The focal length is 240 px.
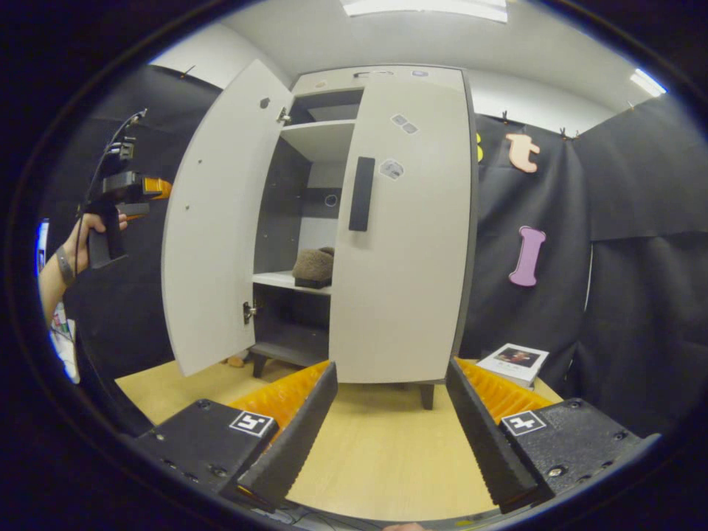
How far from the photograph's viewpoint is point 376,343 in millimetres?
444

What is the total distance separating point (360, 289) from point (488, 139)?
1.166 meters

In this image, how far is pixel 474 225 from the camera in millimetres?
429

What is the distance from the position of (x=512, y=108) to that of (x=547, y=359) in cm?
169.8

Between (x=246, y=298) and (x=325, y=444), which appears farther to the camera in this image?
(x=246, y=298)

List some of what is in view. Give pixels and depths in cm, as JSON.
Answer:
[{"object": "shoe", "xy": [313, 267], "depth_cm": 46.6}]

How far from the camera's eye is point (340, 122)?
50.7cm

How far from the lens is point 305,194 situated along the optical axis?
0.798m

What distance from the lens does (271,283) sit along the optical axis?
539mm

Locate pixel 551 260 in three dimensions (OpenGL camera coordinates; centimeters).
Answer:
(88.4, 3.2, -79.6)

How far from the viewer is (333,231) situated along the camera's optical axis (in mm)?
782

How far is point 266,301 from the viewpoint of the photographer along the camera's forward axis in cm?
63.4

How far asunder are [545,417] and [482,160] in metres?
1.232

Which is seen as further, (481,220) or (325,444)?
(481,220)

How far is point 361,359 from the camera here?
44.8cm

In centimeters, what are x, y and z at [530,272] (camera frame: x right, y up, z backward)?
(77.3, -3.1, -83.2)

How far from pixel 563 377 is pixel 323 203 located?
1460mm

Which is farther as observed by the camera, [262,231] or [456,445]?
[262,231]
